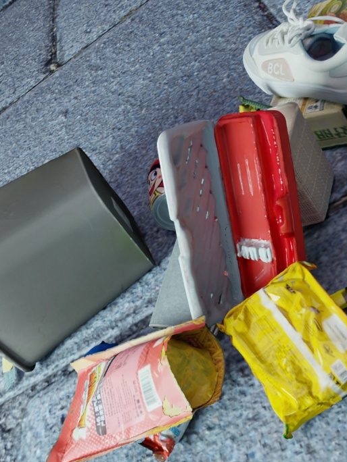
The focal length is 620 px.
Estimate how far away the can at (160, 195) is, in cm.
82.9
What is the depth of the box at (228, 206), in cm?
59.1
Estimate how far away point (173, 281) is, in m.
0.69
